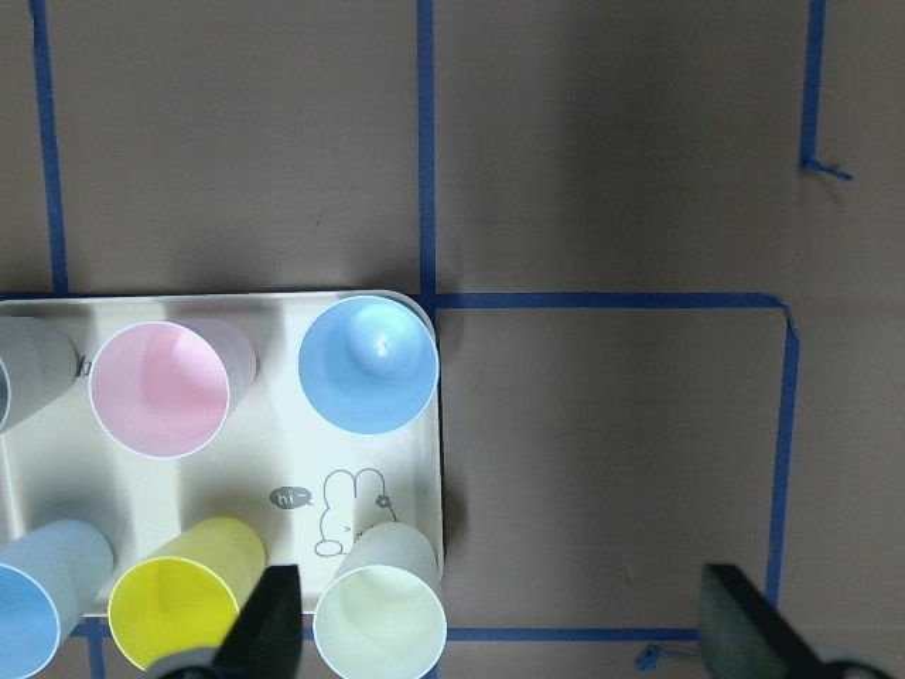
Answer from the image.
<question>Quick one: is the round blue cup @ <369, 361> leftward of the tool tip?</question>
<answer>Yes.</answer>
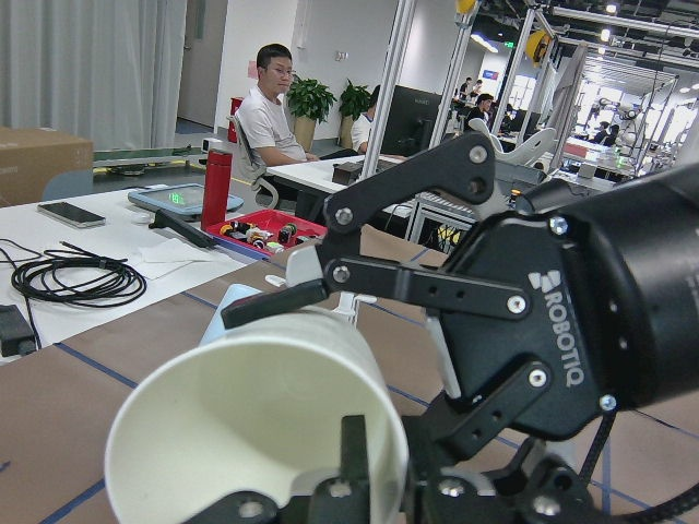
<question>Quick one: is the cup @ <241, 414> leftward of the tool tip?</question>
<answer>Yes.</answer>
